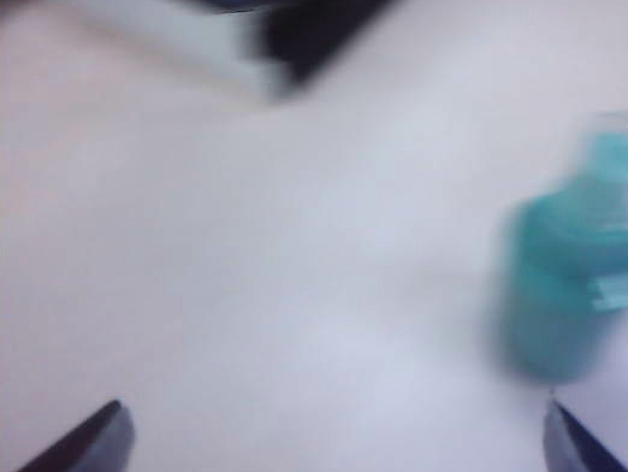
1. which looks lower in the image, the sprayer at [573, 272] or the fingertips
The fingertips
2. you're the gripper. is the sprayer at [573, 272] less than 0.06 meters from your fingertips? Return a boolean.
False
